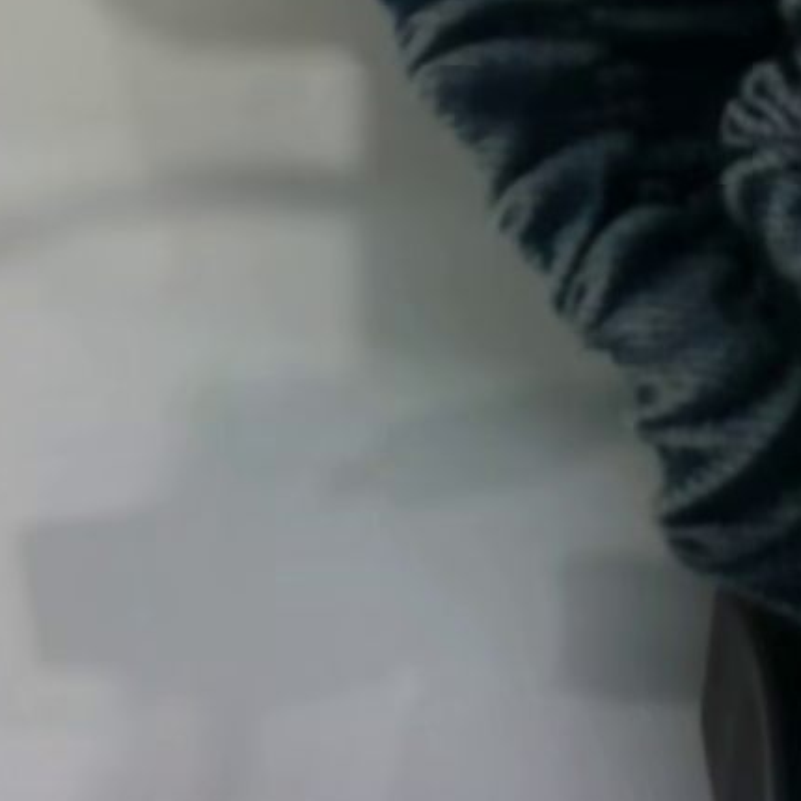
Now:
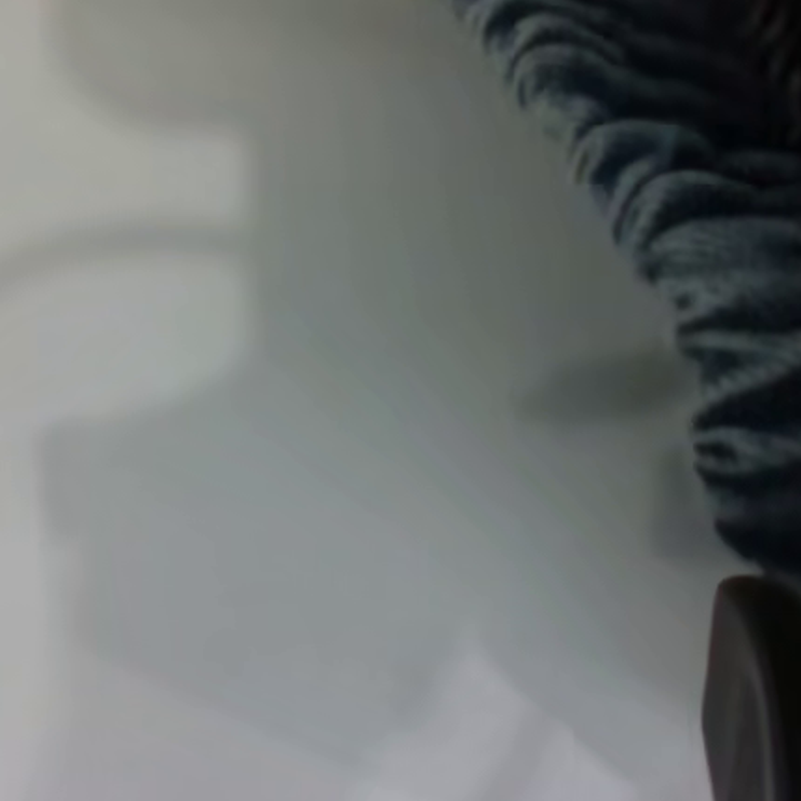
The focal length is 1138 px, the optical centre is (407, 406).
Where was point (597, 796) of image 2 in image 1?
out of view
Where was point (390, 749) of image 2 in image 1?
out of view
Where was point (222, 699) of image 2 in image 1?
out of view
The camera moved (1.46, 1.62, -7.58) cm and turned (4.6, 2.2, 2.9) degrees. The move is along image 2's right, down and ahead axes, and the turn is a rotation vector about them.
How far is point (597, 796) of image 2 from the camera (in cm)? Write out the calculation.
Match in image 1: out of view, so can't triangulate
Depth by eye ≈ 22.6 cm
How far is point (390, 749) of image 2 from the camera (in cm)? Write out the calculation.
Match in image 1: out of view, so can't triangulate
Depth by eye ≈ 21.7 cm
